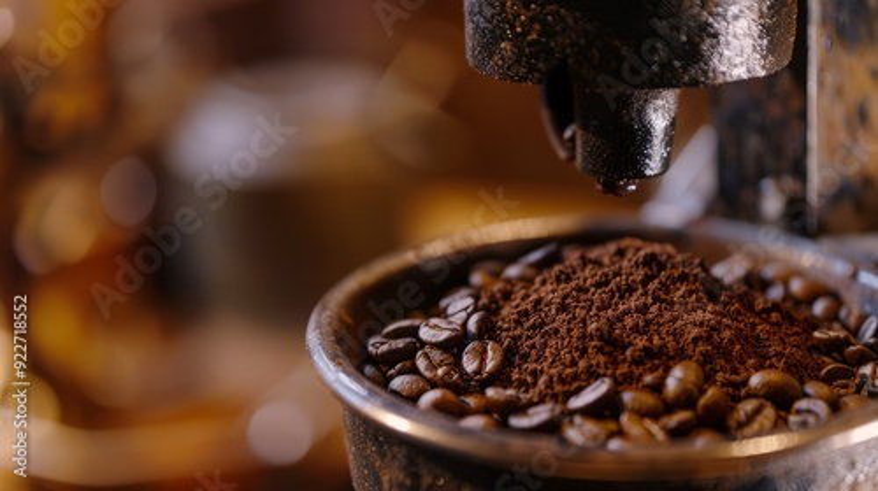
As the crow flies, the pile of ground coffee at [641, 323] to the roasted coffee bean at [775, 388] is 3 cm.
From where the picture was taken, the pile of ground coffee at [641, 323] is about 32 cm away.
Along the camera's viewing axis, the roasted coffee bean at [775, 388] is 30 cm out.
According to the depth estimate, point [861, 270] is 35 cm from the camera.
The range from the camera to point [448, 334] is 33 cm.
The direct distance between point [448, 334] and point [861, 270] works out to 9 cm.
